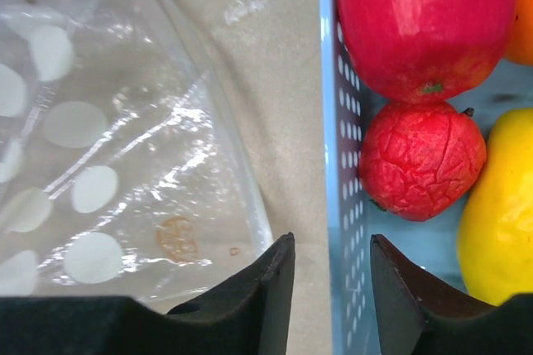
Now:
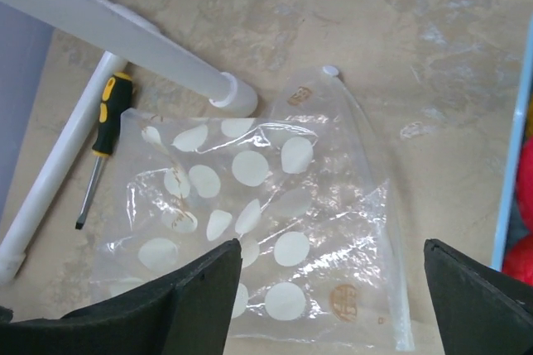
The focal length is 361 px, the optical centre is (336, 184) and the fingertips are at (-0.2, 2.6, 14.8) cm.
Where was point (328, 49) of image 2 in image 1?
out of view
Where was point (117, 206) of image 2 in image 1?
out of view
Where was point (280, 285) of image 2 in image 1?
[83, 238]
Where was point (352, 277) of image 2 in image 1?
[181, 206]
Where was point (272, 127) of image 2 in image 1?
[6, 20]
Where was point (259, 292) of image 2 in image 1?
[54, 255]
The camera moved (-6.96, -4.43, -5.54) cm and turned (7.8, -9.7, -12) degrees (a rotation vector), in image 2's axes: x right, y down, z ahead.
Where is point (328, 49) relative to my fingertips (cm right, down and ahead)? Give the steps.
Match in image 1: out of view, so can't triangulate
Depth by eye ≈ 35.9 cm
Right of the camera = (x - centre x) * depth / focal length = (328 - 336) * 35.9 / 361 = -0.8 cm
Down from the camera = (y - centre y) * depth / focal length = (49 - 184) * 35.9 / 361 = -13.4 cm
From the fingertips = (right, down, depth) - fingertips = (-0.8, -13.4, 35.9) - (-0.2, 2.6, 14.8) = (-0.6, -16.0, 21.1) cm
Would the fingertips close on that exact spot? no
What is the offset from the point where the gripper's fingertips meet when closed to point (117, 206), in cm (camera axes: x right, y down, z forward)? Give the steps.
Match in image 1: out of view, so can't triangulate
Depth by eye ≈ 32.3 cm
Right of the camera ≈ -19.9 cm
Down from the camera ≈ 2.0 cm
From the fingertips = (right, down, depth) - fingertips = (-19.9, 2.0, 32.3) - (-0.2, 2.6, 14.8) = (-19.7, -0.6, 17.5) cm
Would the fingertips close on that exact spot? no
